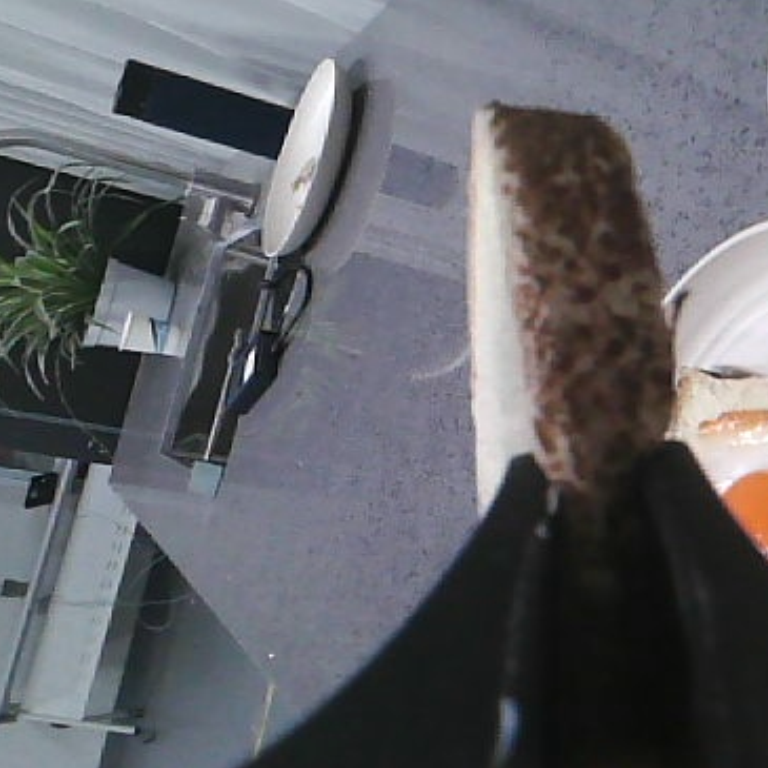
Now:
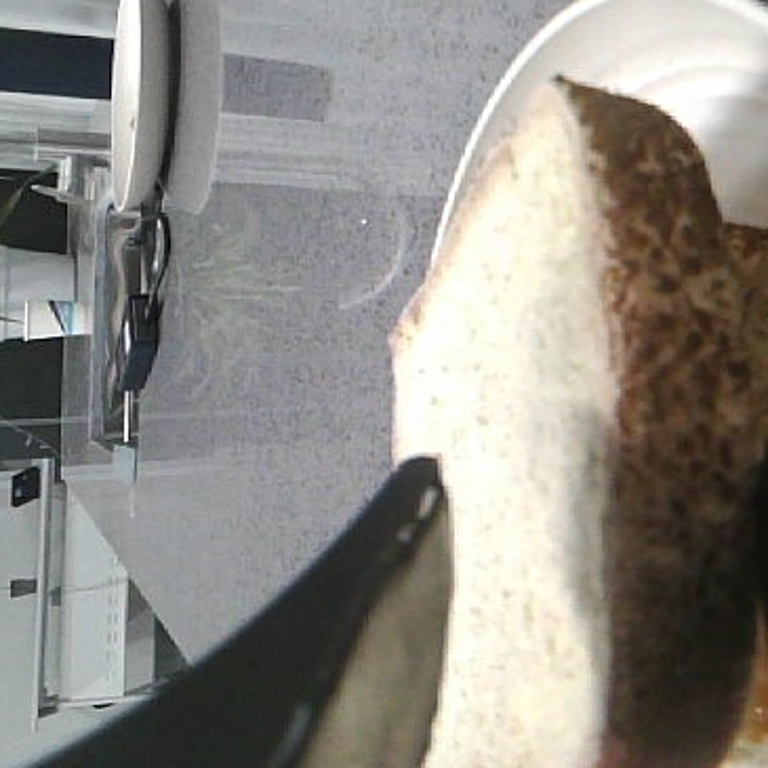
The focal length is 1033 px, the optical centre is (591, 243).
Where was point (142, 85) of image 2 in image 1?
[320, 156]
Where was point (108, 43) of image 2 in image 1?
[283, 111]
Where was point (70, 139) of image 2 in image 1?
[221, 183]
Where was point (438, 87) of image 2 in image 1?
hidden
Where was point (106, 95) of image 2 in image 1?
[265, 153]
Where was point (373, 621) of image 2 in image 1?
on the gripper
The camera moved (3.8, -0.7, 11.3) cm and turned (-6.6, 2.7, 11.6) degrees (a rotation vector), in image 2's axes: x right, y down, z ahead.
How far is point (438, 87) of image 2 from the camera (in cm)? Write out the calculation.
Match in image 1: hidden, so can't triangulate
Estimated depth ≈ 32.0 cm
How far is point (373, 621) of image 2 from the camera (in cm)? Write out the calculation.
Match in image 1: it moves with the camera, so can't triangulate
Estimated depth ≈ 8.1 cm
